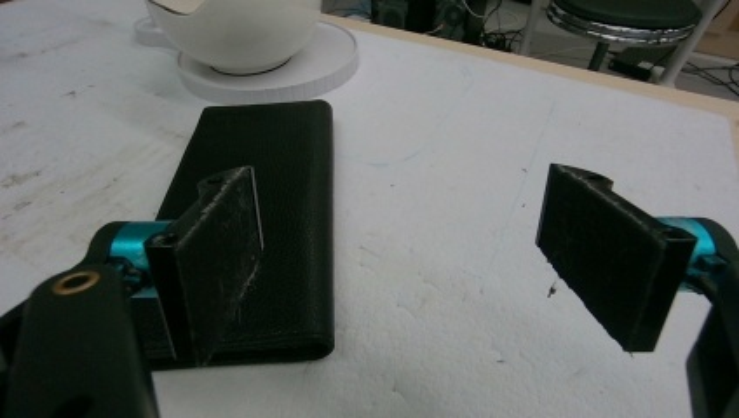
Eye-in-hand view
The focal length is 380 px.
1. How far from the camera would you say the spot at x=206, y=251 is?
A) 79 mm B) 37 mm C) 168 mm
A
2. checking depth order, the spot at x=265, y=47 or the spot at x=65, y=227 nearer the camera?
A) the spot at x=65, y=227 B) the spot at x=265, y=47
A
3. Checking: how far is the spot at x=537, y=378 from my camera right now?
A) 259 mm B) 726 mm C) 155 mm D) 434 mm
C
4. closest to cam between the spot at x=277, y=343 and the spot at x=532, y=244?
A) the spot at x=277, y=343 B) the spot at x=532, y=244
A
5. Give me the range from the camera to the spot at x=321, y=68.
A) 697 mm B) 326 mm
B
